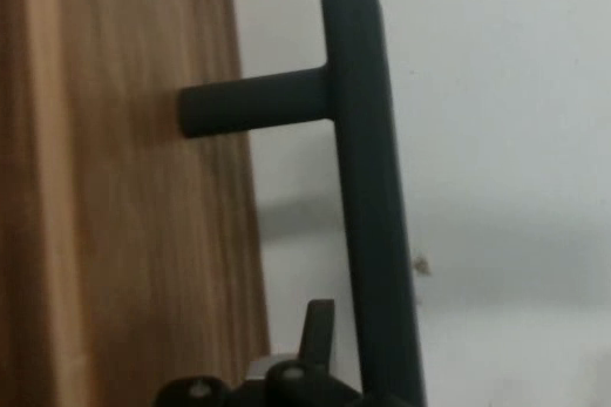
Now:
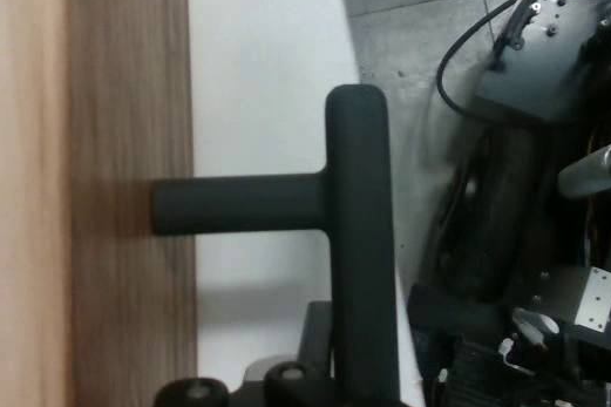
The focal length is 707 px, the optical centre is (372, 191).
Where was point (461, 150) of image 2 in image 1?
out of view
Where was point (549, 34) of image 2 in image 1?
out of view
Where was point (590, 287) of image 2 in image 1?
out of view
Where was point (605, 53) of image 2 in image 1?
out of view
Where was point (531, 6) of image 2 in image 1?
out of view
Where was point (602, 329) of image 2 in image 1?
out of view
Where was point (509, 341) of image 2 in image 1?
out of view
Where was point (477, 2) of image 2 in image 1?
out of view
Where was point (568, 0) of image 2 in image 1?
out of view
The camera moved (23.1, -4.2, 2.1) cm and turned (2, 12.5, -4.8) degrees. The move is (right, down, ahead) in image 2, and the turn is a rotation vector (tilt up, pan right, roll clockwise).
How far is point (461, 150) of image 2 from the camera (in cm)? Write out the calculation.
Same point in image 1: out of view, so can't triangulate
Depth by eye ≈ 81.9 cm
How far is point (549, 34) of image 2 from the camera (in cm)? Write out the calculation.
Same point in image 1: out of view, so can't triangulate
Depth by eye ≈ 69.5 cm
